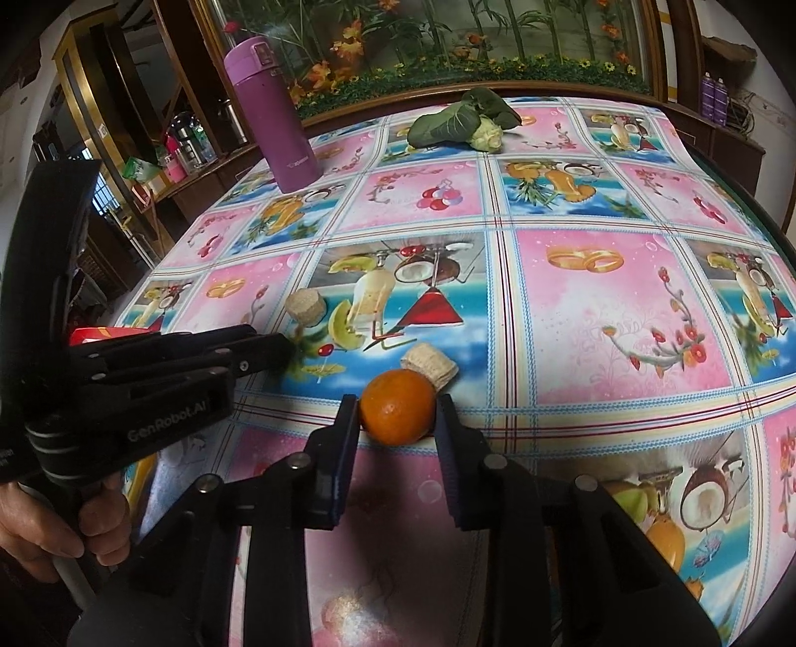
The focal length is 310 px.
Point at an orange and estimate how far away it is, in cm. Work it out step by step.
Position in the image: (399, 400)
Endpoints: (359, 407), (435, 407)
Span in pixels = 435 - 359 = 76 px
Physical span ~ 2.9 cm
Depth = focal length * physical span / span in pixels = 310 * 2.9 / 76 = 11.8 cm
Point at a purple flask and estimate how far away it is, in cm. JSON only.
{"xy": [291, 169], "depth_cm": 34.2}
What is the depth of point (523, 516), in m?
0.054
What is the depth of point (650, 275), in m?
0.140
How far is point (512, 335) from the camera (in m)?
0.144
